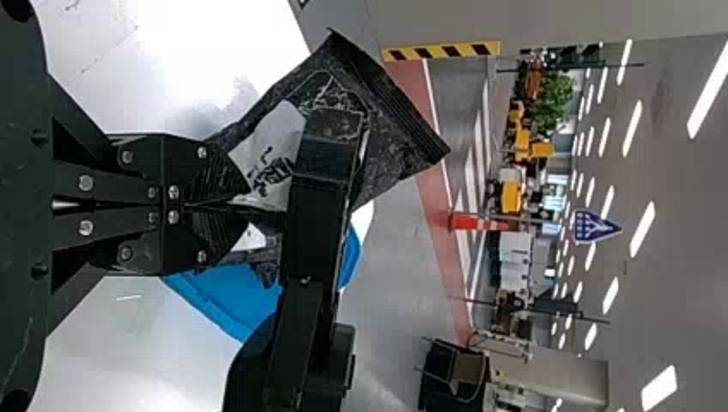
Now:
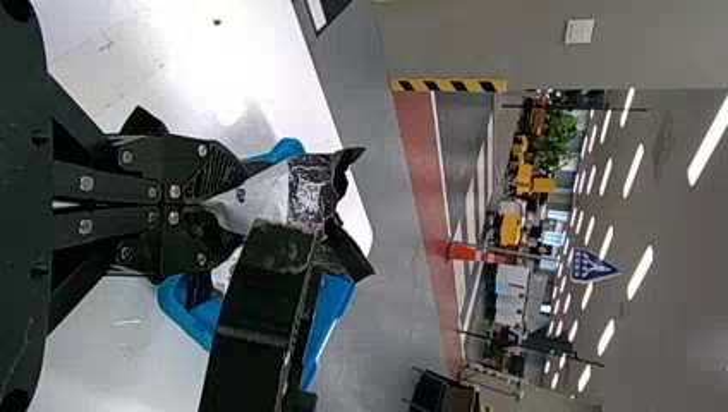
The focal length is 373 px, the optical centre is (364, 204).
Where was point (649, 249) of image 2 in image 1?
[651, 206]
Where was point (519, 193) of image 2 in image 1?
[518, 159]
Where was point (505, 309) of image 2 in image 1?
[510, 276]
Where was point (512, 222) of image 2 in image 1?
[512, 189]
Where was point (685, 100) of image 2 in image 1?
[684, 51]
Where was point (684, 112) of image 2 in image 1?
[683, 64]
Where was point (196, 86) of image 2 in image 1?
[176, 50]
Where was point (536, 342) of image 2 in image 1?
[542, 305]
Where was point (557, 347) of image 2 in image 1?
[562, 309]
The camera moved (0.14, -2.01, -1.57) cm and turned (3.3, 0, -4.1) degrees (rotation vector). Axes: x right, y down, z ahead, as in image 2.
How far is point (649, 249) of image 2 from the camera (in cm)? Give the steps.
Same point in image 1: (651, 206)
Lens distortion: small
Without the rotation = (651, 206) rotated by (-3.3, 0, 4.1) degrees = (650, 248)
Shift in x = 650 - 649 = 1 px, too small to triangulate
Depth by eye ~ 492.6 cm
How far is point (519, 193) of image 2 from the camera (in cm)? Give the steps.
Same point in image 1: (518, 159)
Lens distortion: small
Without the rotation = (518, 159) rotated by (-3.3, 0, 4.1) degrees = (519, 192)
Shift in y = 192 - 193 = -1 px, too small to triangulate
Depth by eye ~ 765.5 cm
